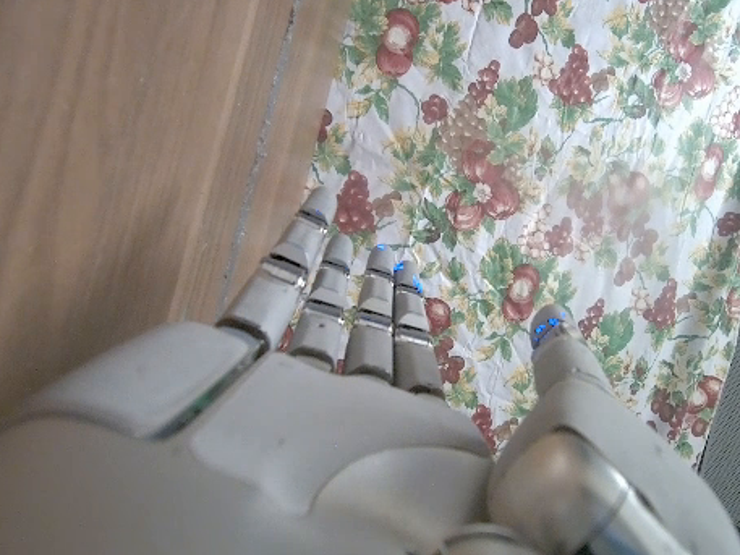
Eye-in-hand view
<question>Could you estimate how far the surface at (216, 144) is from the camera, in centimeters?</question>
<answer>~23.0 cm</answer>
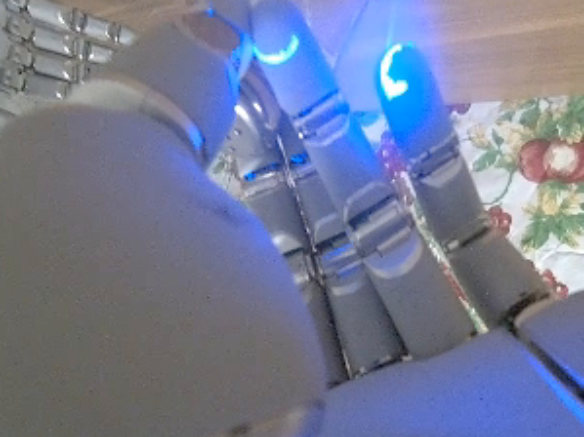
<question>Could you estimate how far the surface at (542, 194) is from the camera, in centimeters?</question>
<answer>~52.9 cm</answer>
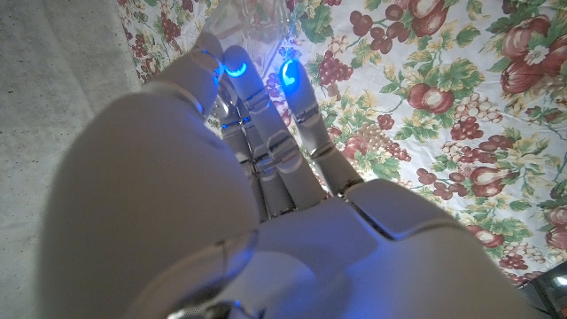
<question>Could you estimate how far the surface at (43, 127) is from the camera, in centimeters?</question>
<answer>~68.2 cm</answer>
